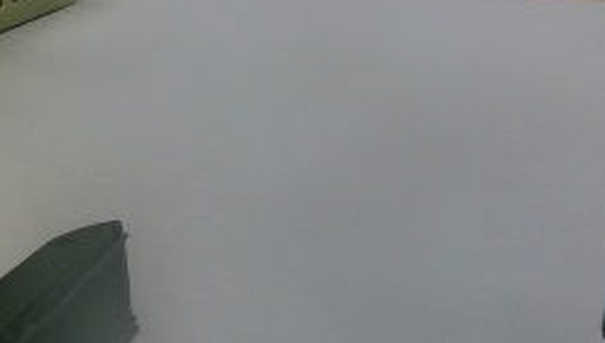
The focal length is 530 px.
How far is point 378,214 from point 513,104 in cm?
10.8

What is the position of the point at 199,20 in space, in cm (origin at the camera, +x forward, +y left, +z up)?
(42.1, 7.9, 11.5)

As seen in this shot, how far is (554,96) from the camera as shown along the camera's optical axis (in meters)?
0.27

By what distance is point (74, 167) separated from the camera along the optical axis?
0.26 metres

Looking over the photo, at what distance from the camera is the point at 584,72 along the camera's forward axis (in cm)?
28.7

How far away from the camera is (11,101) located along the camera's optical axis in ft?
1.10

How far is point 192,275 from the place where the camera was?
0.633ft

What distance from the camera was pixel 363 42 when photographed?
13.80 inches

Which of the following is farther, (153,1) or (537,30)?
(153,1)

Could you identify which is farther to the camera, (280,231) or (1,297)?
(280,231)

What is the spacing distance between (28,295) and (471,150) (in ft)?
0.68

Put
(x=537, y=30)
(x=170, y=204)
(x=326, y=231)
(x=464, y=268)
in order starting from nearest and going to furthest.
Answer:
(x=464, y=268) < (x=326, y=231) < (x=170, y=204) < (x=537, y=30)

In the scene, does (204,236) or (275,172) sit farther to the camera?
(275,172)

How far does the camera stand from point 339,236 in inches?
7.94

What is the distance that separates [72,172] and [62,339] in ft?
0.68

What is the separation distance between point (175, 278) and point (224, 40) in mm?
227

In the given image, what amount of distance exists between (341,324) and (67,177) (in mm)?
160

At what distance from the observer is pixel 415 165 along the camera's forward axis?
0.23 m

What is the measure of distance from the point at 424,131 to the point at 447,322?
0.12m

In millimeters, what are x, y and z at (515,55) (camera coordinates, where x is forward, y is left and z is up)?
(314, -125, 68)

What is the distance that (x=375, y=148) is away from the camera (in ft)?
0.81

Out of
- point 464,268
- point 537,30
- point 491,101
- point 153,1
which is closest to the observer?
point 464,268

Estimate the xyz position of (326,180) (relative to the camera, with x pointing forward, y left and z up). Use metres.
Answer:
(0.232, -0.011, -0.004)
